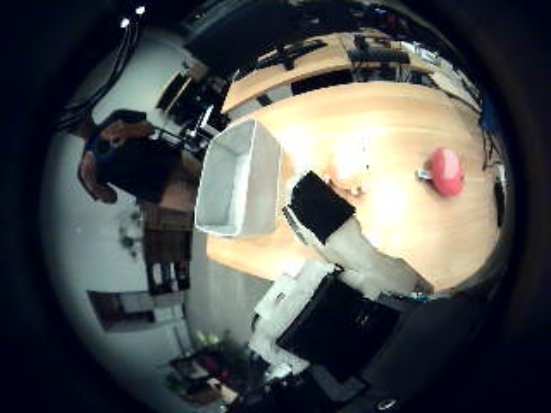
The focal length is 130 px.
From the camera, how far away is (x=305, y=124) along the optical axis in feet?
1.423

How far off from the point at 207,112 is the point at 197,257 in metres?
2.500

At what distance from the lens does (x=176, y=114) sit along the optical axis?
1.878 metres

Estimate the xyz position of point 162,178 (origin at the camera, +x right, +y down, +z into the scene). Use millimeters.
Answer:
(-556, -127, 520)

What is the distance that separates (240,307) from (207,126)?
8.745 ft

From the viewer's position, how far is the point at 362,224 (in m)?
0.301

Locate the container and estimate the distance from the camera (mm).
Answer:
(238,178), 547 mm

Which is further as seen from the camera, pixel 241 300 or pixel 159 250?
pixel 159 250

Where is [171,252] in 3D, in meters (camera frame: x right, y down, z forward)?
(-1.739, 0.827, 1.767)

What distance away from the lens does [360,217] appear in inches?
12.05

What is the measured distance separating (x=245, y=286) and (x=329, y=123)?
5.559 ft

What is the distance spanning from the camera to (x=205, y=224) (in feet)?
1.438

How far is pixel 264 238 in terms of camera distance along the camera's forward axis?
0.442 meters

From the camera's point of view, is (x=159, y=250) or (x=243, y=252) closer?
(x=243, y=252)

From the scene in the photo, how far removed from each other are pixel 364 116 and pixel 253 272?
673 mm

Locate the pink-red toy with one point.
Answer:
(446, 169)

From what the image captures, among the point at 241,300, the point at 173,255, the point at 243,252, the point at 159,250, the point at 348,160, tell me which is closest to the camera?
the point at 348,160

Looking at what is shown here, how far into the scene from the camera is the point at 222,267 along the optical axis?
1603 mm

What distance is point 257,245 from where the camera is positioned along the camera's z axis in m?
0.452
